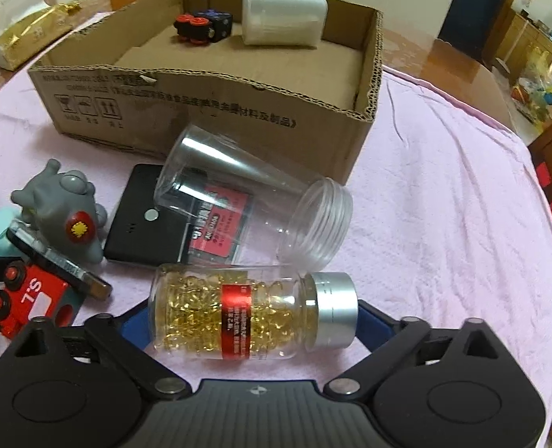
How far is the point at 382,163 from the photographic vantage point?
22.6 centimetres

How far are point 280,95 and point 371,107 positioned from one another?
0.153 feet

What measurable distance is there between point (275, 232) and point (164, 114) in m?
0.098

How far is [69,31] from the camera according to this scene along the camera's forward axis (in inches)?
12.94

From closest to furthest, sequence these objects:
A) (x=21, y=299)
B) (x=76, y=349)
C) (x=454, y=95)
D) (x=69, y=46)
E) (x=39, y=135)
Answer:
1. (x=76, y=349)
2. (x=21, y=299)
3. (x=69, y=46)
4. (x=39, y=135)
5. (x=454, y=95)

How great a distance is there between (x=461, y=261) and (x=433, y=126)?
0.494ft

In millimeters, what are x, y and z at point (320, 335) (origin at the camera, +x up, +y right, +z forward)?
(-44, 18, 112)

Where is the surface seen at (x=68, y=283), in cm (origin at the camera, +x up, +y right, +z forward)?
(-3.1, -11.2, 13.0)

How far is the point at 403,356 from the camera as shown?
6.8cm

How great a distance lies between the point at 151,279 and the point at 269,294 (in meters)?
0.083

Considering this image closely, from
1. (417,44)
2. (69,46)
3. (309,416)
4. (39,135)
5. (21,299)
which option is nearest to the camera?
(309,416)

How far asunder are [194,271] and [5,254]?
12.5cm

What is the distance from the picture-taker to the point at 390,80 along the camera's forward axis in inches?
11.69

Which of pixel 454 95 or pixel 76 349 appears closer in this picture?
pixel 76 349

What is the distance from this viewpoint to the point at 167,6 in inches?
10.72

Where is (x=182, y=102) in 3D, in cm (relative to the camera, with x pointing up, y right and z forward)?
(6.9, -5.1, 15.0)

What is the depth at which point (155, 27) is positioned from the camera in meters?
0.273

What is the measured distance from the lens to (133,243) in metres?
0.151

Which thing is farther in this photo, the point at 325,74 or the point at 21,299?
the point at 325,74

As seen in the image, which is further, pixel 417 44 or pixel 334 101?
pixel 417 44

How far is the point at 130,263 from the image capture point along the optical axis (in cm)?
15.0

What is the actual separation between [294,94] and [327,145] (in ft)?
0.107

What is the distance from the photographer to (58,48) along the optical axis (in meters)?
0.163
